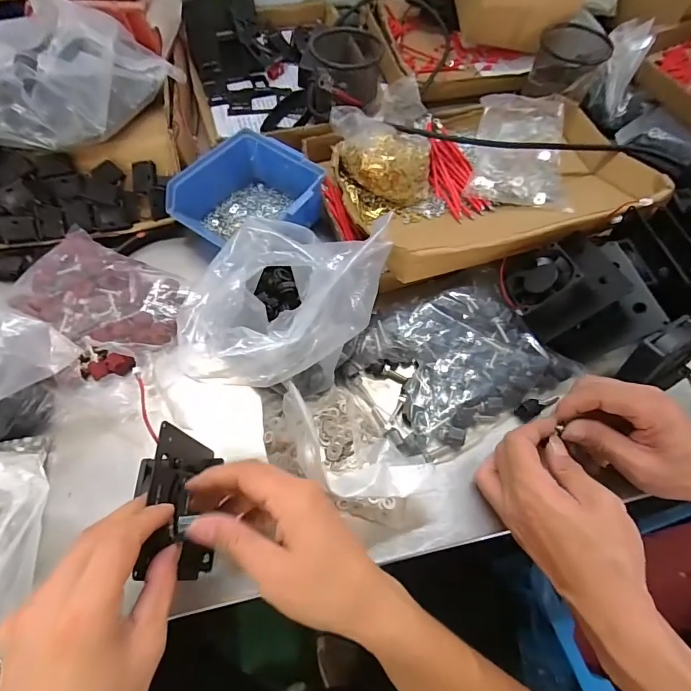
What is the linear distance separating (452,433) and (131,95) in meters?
0.494

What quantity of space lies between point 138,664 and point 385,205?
462mm

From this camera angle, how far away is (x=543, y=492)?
297 millimetres

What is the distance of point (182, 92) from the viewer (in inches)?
21.29

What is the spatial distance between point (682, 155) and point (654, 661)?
1.897 ft

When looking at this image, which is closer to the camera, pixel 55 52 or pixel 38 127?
pixel 55 52

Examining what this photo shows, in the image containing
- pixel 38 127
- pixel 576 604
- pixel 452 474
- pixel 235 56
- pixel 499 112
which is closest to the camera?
pixel 576 604

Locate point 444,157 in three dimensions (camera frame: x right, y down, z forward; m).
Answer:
(0.122, -0.232, 0.524)

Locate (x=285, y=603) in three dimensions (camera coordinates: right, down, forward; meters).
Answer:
(-0.035, 0.148, 0.244)

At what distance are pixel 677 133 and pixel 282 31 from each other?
0.581 m

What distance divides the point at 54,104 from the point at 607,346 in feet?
1.925

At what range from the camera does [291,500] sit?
25.8 centimetres

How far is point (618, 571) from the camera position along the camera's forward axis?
262 mm

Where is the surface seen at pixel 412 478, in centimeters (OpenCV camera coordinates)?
(5.2, 10.3, 33.1)

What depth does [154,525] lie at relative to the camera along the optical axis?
0.825ft

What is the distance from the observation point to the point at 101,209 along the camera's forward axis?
46.7cm

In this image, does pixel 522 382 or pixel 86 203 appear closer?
pixel 522 382

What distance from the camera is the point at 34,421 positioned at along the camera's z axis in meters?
0.371

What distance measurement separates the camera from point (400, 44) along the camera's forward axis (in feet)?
2.193

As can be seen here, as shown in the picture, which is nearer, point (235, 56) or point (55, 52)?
point (55, 52)

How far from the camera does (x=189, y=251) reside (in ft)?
1.597

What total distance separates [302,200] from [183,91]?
270 millimetres

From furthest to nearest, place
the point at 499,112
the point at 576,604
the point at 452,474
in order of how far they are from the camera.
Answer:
the point at 499,112, the point at 452,474, the point at 576,604
